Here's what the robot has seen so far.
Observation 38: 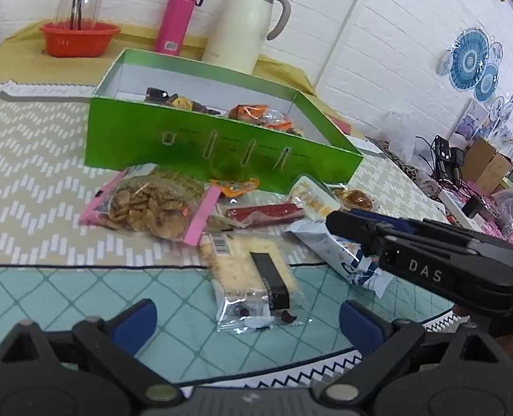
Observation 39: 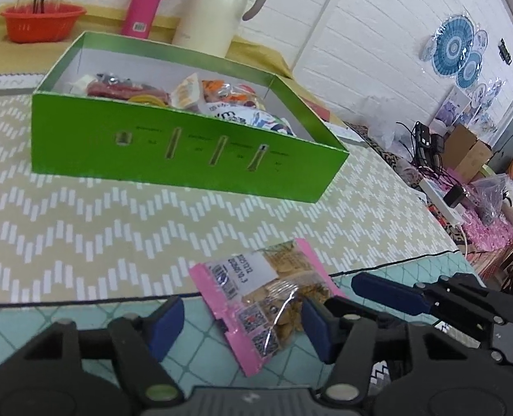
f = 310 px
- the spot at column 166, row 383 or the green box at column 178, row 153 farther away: green box at column 178, row 153
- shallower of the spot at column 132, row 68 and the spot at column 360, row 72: spot at column 132, row 68
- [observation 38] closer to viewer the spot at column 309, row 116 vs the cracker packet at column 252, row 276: cracker packet at column 252, row 276
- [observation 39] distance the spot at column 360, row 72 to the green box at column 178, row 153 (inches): 36.7
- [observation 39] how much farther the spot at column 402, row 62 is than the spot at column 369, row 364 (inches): 35.5
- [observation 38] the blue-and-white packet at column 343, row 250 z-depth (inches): 9.7
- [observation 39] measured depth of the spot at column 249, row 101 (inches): 14.5
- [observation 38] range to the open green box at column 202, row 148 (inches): 10.6
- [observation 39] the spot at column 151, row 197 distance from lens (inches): 9.1
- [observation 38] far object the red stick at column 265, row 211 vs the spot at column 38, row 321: red stick at column 265, row 211
